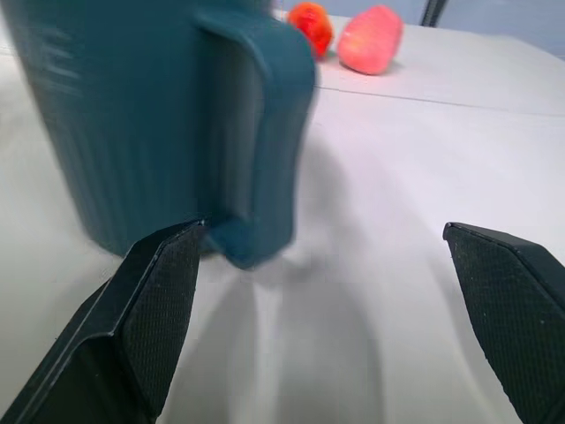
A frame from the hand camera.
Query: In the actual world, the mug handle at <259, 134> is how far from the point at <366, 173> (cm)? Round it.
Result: 12
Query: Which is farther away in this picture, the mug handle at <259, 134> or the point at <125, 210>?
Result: point at <125, 210>
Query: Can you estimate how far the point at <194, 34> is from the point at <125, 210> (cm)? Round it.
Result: 6
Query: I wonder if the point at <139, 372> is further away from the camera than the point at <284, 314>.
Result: No.
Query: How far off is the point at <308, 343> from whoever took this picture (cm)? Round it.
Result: 11
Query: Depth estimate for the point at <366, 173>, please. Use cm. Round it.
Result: 20
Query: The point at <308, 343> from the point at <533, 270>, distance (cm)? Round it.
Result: 7
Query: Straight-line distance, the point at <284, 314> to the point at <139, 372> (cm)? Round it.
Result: 7
